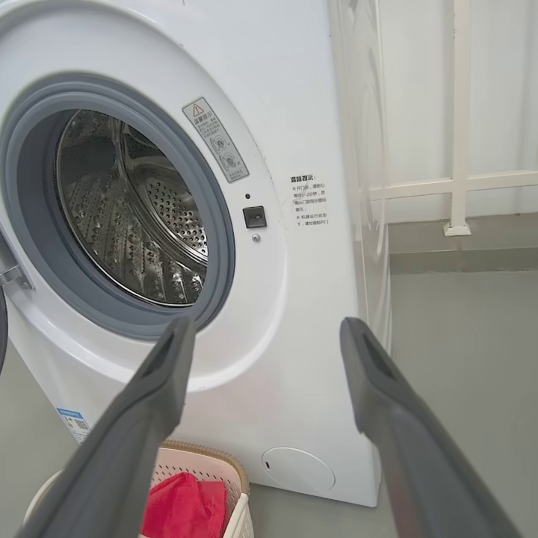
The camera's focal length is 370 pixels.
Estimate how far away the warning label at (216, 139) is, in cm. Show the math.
True size ~ 8.3 cm
Edge pixels: (193, 102), (241, 178)
Apparent size = sqrt((241 - 193)**2 + (178 - 102)**2) = 90 px
Depth = focal length * true size / apparent size = 370 * 8.3 / 90 = 34.1 cm
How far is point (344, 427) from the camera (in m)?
0.44
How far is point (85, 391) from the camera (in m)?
0.61
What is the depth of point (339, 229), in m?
0.33
